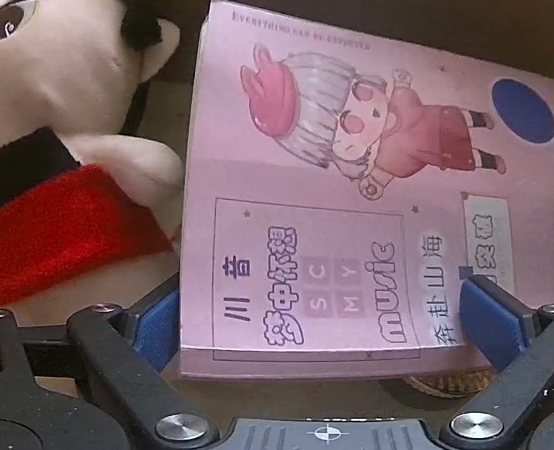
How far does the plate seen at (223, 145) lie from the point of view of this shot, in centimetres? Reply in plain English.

There isn't a plate in this view.

is the plush doll seen at (16, 141) further away than 8 centimeters from cam

Yep

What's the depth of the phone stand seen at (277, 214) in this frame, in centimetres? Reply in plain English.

I can't see the phone stand here.

Checking: how far is pixel (232, 191) from the music book seen at (396, 207), in centimetres? Reply in plain English.

From pixel (232, 191) to the music book seen at (396, 207) it is 5.0 centimeters.

